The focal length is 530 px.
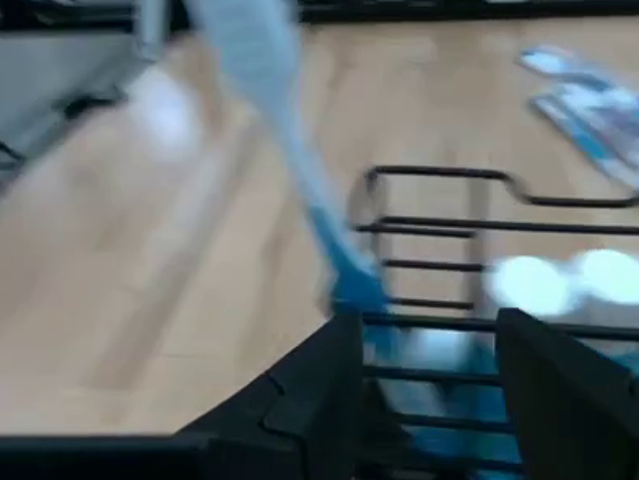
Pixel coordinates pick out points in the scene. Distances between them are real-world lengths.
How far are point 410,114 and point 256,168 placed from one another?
13.5 centimetres

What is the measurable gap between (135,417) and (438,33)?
49.8cm

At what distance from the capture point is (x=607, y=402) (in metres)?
0.062

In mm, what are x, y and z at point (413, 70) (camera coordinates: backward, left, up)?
(-486, -90, 159)

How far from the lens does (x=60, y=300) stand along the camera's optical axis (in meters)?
0.293

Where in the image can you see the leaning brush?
(264, 91)

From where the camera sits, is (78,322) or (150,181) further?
(150,181)

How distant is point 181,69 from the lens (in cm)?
55.1

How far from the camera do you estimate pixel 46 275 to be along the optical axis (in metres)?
0.311

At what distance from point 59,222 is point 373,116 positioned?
0.237 metres

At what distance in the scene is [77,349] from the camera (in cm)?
26.4

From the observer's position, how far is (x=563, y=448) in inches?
2.85

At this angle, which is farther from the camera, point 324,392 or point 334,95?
point 334,95

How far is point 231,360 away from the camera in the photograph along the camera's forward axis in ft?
0.805

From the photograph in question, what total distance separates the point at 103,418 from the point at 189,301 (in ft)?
0.228

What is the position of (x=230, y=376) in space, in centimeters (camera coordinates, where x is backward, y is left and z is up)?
(-23.8, 3.9, -6.0)

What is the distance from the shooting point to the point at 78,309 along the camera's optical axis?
0.286 m

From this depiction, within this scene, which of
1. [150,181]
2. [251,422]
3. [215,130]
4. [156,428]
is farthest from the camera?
[215,130]
